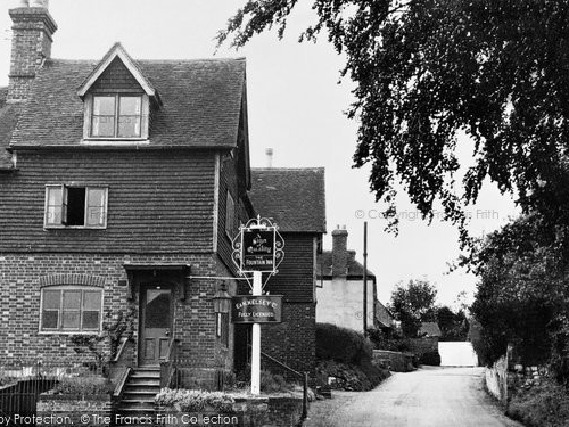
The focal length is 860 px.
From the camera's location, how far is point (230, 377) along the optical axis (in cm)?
2488

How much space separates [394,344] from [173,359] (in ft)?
142

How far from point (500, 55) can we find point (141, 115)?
45.2 ft

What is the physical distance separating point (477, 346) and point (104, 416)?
71.6 ft

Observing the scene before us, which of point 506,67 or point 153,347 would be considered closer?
point 506,67

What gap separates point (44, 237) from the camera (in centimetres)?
2409

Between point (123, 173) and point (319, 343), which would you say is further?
point (319, 343)

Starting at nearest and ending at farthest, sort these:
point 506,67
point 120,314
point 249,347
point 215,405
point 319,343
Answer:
point 506,67 → point 215,405 → point 120,314 → point 249,347 → point 319,343

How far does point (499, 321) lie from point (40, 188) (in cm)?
1466

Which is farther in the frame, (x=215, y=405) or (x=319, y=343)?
(x=319, y=343)

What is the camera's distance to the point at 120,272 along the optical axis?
23.9m

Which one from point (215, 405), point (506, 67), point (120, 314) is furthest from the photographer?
point (120, 314)

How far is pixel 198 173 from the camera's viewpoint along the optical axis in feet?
79.8

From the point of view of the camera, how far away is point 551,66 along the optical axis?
43.4 ft

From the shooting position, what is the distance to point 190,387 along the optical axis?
75.4 feet

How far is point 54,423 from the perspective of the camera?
19103 millimetres

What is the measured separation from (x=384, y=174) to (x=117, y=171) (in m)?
10.9

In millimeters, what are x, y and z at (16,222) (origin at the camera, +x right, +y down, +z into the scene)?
(-7552, 257, 24171)

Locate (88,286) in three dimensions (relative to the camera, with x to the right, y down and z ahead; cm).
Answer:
(-545, 202, 2385)

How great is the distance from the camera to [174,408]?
1958 cm

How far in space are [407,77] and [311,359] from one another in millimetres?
22060

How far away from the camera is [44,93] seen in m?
26.2

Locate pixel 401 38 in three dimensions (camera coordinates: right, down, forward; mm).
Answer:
(1951, -2932, 14420)
